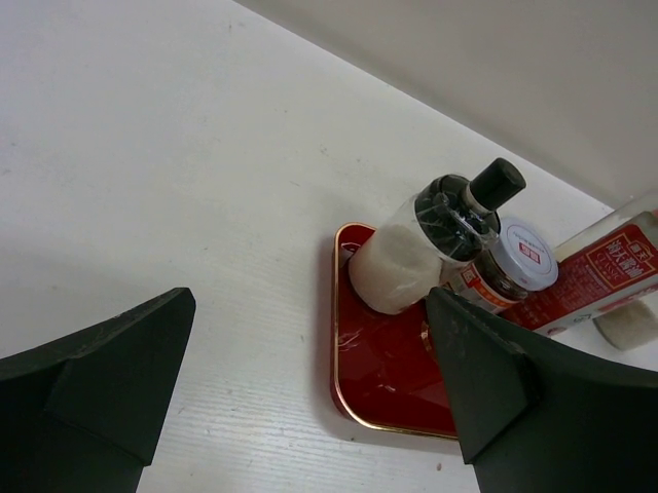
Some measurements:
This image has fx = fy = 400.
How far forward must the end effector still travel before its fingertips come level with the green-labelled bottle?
no green-labelled bottle in view

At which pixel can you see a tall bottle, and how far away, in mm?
<607, 275>, 290 mm

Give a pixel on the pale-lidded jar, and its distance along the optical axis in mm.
<519, 262>, 286 mm

